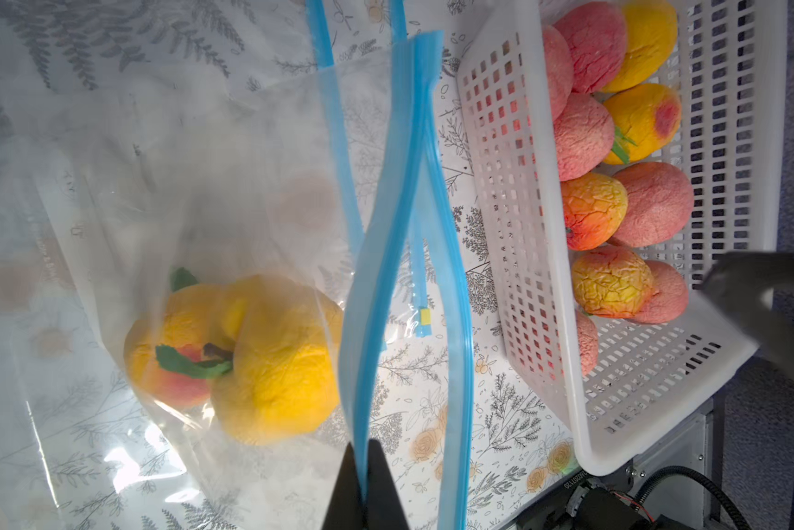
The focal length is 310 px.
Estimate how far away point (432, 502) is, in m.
0.32
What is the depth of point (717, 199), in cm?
29.6
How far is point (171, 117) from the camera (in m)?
0.20
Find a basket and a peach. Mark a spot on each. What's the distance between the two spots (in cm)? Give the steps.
Basket: pixel (665, 366), depth: about 29.0 cm
Peach: pixel (612, 277), depth: about 28.3 cm
Difference across the image: about 9.5 cm
Depth difference = 29.0 - 28.3 = 0.7 cm
Straight-line distance = sqrt(difference across the image^2 + depth difference^2) = sqrt(9.5^2 + 0.7^2) = 9.5 cm
